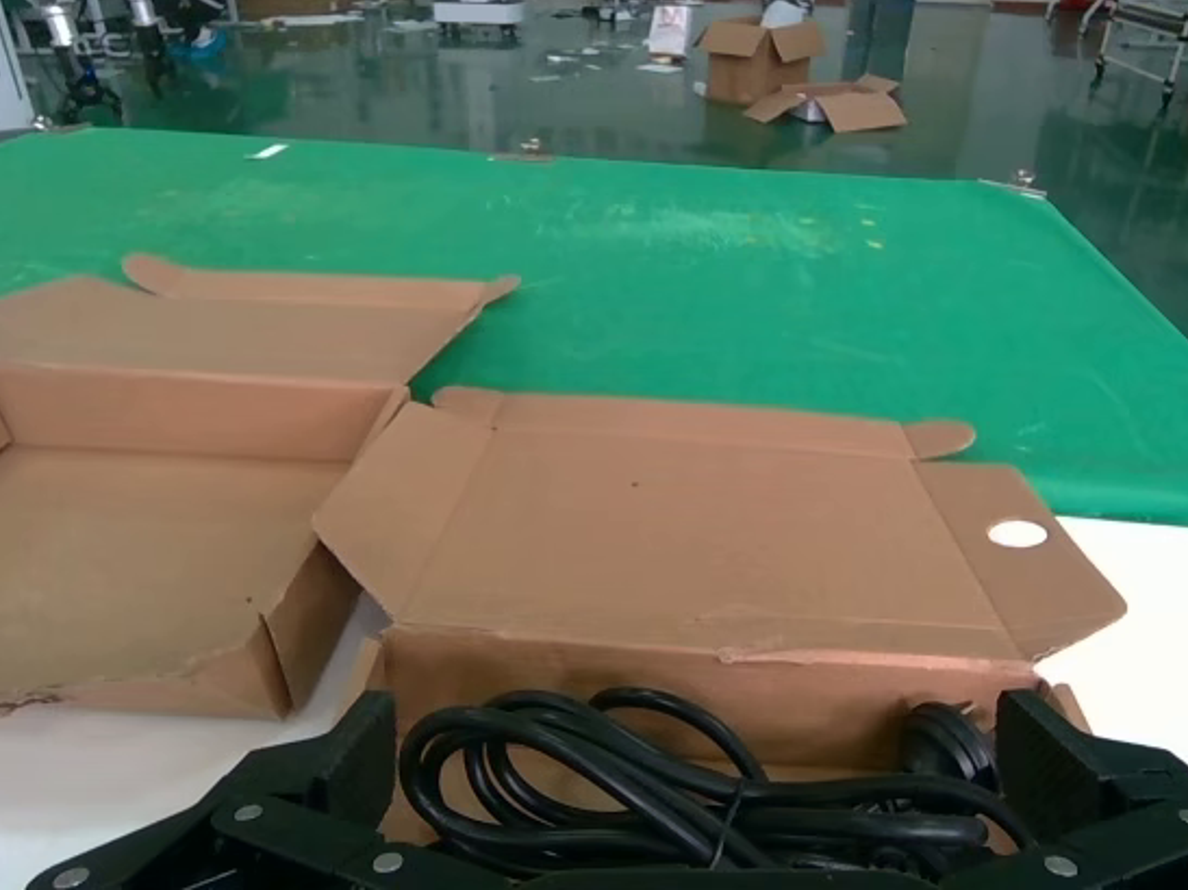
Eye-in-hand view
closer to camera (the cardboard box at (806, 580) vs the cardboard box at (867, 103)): The cardboard box at (806, 580)
